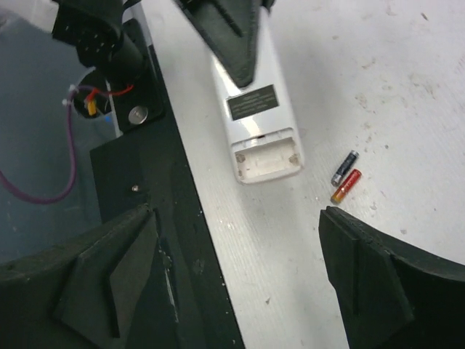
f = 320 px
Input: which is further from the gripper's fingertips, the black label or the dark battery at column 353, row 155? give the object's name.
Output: The dark battery.
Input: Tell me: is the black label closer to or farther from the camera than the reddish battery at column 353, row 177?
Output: Closer.
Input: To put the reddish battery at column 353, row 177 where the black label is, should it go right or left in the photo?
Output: Left.
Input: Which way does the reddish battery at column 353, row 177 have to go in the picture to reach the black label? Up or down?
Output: Up.
